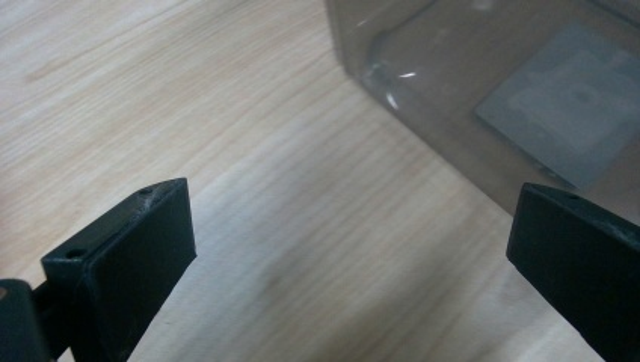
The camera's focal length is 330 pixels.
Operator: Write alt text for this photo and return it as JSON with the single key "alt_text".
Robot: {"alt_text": "Two black gripper fingers over a light wood-grain surface, with a see-through container at the upper right."}
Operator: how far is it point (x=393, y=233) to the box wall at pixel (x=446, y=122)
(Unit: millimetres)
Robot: 55 millimeters or so.
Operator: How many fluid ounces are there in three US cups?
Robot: Three US cups equal 24 US fluid ounces.
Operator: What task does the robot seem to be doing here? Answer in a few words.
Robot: Unclear; perhaps reaching near a clear container
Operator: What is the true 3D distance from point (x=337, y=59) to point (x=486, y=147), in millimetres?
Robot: It's about 80 millimeters.
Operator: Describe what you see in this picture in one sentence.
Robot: A gripper's two dark fingers are held open above a pale wood-grain surface, beside a transparent container with a grey square patch visible in it.
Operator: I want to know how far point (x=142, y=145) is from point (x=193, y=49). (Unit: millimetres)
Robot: It comes to 59 millimeters.
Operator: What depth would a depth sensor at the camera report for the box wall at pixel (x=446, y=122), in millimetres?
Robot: It's 142 millimeters away.
